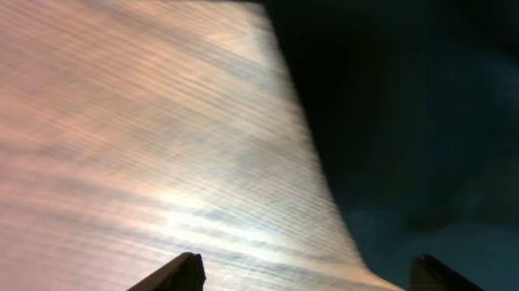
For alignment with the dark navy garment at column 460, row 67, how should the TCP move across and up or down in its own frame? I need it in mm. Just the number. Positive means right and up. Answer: [84, 39]
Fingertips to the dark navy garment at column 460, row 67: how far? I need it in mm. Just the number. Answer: 144
